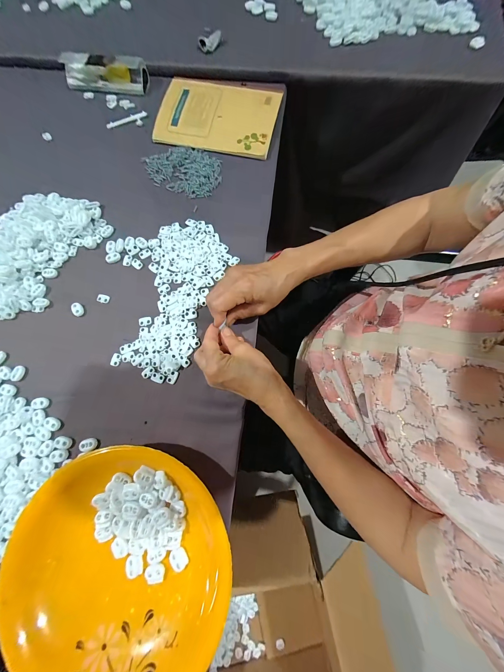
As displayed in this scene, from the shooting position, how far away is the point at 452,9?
1.428 ft

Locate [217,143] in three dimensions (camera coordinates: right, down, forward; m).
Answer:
(-0.060, -0.333, 0.400)

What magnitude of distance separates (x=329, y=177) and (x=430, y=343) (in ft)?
2.039

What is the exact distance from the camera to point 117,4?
501 mm

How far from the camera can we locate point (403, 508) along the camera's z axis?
23.4 cm

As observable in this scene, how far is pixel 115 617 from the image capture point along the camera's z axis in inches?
10.33

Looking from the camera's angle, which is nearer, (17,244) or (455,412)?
(455,412)

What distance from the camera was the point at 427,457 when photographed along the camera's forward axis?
0.617ft

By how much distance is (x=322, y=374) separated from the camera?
1.074ft

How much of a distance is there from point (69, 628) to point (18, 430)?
0.758 feet

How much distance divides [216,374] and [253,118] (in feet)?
1.481

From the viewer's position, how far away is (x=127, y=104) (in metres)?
0.444

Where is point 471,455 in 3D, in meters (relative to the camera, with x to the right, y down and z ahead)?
(0.145, 0.079, 0.152)

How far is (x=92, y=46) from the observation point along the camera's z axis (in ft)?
1.814

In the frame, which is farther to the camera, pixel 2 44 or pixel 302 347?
pixel 2 44

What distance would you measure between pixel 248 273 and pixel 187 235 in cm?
16.0

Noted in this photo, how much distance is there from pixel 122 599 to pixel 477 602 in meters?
0.349

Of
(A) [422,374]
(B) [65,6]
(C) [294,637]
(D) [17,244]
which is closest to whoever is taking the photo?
(A) [422,374]

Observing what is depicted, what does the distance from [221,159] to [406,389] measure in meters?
0.448

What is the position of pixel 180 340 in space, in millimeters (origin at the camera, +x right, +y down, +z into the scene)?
(-102, 6, 329)

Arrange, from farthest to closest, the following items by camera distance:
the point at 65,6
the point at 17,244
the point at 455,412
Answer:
the point at 65,6 → the point at 17,244 → the point at 455,412

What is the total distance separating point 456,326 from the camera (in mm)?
184

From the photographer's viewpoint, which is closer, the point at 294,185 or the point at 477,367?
the point at 477,367
